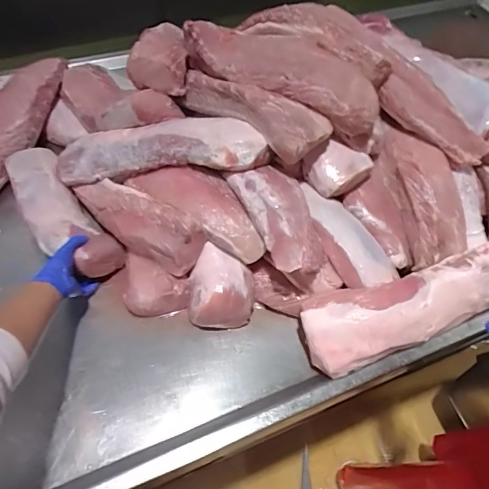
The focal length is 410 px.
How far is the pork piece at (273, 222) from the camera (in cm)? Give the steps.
Endpoints: (255, 169), (313, 272)
True size ≈ 22.0 cm
Size in pixels = √((313 - 255)² + (272 - 169)²) = 118 px
Distance = focal length × true size / size in pixels = 410 × 22.0 / 118 = 76.4 cm
